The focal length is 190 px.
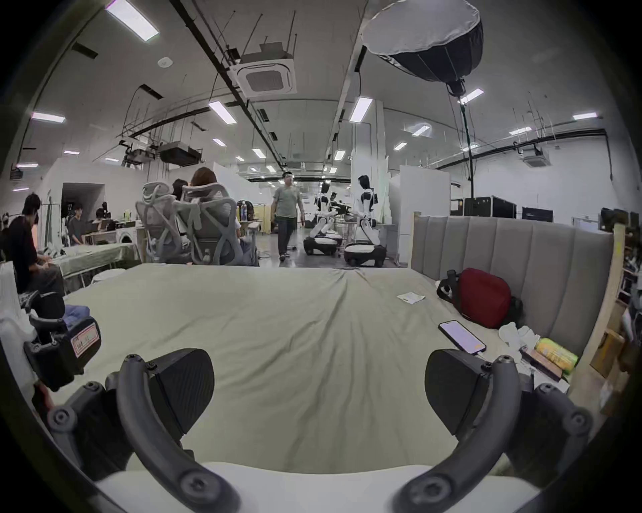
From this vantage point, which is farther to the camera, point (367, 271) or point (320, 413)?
point (367, 271)

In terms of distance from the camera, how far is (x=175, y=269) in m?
0.958

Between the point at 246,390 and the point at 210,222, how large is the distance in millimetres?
1186

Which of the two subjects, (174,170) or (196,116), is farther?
(174,170)

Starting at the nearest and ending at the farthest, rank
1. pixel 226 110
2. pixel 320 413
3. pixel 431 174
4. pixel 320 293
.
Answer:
1. pixel 320 413
2. pixel 320 293
3. pixel 431 174
4. pixel 226 110

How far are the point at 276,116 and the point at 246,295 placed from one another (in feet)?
22.945

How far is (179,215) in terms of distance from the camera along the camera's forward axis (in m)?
1.131

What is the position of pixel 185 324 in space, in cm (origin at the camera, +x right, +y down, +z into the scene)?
(-39.6, 19.8, 44.4)

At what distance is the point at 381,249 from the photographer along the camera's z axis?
9.800ft

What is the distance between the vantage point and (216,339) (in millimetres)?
405

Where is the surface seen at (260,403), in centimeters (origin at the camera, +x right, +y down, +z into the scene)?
(-10.2, 24.7, 24.8)

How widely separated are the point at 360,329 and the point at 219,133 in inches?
306.30

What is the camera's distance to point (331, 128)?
18.824ft

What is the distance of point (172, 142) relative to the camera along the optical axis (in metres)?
4.573

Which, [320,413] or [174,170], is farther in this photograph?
[174,170]

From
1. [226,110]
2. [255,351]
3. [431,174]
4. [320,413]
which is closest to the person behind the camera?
[320,413]

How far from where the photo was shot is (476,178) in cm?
473.4

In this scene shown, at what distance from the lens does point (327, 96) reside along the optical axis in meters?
4.453

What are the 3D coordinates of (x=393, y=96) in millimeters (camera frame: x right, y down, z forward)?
(2189, -4885, 4141)

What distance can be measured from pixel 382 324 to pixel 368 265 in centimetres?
262.3

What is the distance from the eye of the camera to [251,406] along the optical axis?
23.9 cm

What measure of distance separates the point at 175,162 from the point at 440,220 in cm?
794.5

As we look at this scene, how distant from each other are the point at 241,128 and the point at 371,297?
23.641 ft
